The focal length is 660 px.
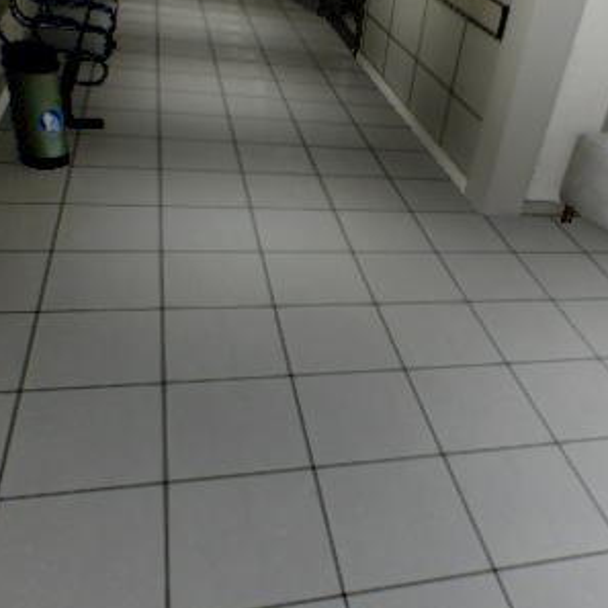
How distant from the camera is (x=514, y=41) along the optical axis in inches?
146

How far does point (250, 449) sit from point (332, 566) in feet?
1.80

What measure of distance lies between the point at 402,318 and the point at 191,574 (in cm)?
161

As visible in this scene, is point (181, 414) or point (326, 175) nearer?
point (181, 414)

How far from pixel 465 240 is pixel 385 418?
5.55 feet

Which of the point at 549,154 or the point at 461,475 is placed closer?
the point at 461,475

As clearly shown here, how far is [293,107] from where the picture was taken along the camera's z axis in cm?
550

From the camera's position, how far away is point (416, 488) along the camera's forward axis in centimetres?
228

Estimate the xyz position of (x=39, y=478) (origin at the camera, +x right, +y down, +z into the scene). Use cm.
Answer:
(-84, 57, 223)

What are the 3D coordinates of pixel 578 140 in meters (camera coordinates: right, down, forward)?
(1.73, -1.02, 3.95)

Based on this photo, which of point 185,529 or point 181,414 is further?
point 181,414

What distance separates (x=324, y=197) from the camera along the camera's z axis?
416 centimetres

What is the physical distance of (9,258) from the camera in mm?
3267

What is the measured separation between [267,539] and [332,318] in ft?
4.10

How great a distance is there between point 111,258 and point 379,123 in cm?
289

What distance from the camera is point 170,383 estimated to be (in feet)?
8.67

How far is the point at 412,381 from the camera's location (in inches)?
109

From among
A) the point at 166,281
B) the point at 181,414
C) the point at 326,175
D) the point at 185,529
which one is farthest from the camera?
the point at 326,175

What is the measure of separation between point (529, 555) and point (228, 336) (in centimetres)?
153

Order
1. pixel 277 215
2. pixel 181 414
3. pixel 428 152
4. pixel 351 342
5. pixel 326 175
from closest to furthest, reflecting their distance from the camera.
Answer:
pixel 181 414 < pixel 351 342 < pixel 277 215 < pixel 326 175 < pixel 428 152

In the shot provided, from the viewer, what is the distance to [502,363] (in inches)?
115

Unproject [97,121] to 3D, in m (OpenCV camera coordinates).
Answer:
(-1.34, -1.21, 4.64)

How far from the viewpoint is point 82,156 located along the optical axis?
4280 mm
